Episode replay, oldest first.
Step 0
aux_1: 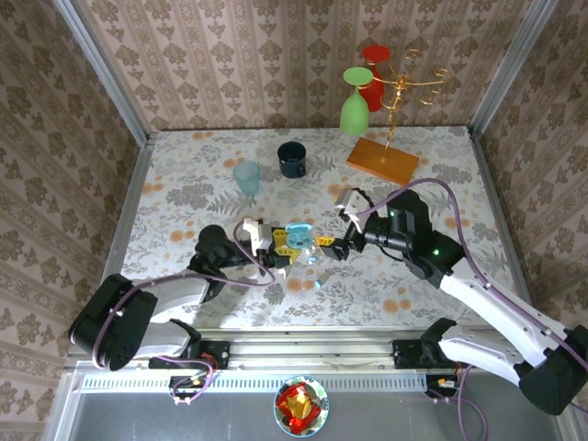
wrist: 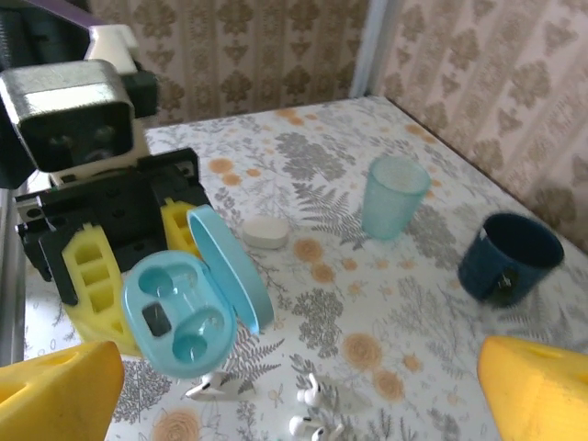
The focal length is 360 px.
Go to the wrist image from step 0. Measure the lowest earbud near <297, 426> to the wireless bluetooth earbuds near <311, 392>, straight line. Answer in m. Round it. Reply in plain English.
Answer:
Going straight from the lowest earbud near <297, 426> to the wireless bluetooth earbuds near <311, 392> covers 0.03 meters.
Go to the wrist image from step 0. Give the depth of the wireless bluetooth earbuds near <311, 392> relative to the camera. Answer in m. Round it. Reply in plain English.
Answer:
Along the camera's viewing axis, the wireless bluetooth earbuds near <311, 392> is 0.33 meters out.
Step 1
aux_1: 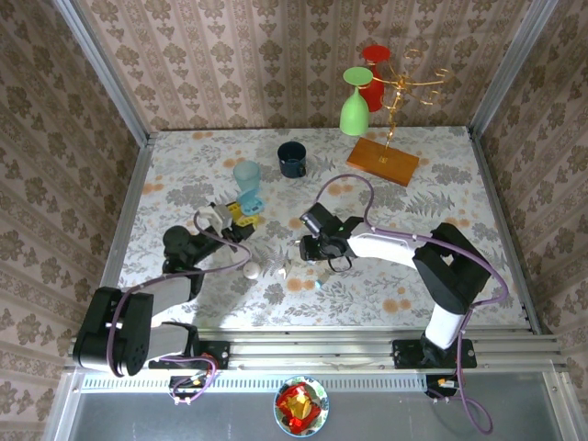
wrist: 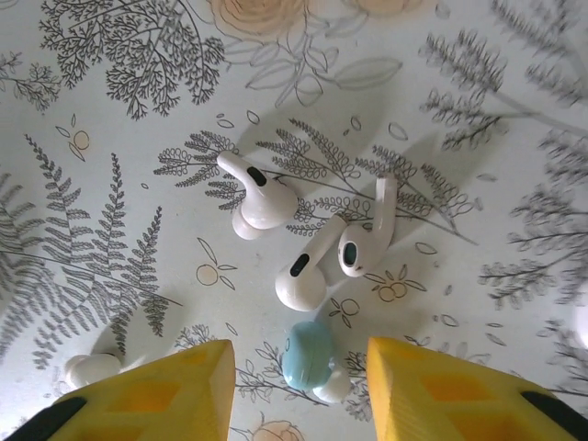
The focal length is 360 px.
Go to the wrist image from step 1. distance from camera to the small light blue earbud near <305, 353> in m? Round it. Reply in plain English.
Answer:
Measured from the camera, the small light blue earbud near <305, 353> is 0.11 meters away.
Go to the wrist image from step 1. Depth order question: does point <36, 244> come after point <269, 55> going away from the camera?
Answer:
yes
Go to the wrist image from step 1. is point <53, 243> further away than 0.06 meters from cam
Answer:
yes
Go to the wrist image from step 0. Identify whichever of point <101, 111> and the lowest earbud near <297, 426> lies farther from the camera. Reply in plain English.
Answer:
In terms of distance to the camera, between point <101, 111> and the lowest earbud near <297, 426> the larger belongs to the lowest earbud near <297, 426>.
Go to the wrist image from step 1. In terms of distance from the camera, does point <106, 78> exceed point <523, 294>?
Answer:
yes
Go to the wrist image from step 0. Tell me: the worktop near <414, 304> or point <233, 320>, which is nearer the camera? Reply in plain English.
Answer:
Between the worktop near <414, 304> and point <233, 320>, the one closer to the camera is point <233, 320>.
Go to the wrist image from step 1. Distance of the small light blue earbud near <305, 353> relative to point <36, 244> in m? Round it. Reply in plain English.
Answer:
The segment joining point <36, 244> and the small light blue earbud near <305, 353> has a length of 0.12 meters.
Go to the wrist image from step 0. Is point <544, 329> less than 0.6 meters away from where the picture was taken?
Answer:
yes
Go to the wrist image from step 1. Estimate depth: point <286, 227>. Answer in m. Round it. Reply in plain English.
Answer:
Looking through the camera, point <286, 227> is about 0.12 meters away.
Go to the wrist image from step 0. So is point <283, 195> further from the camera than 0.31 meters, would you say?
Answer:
yes
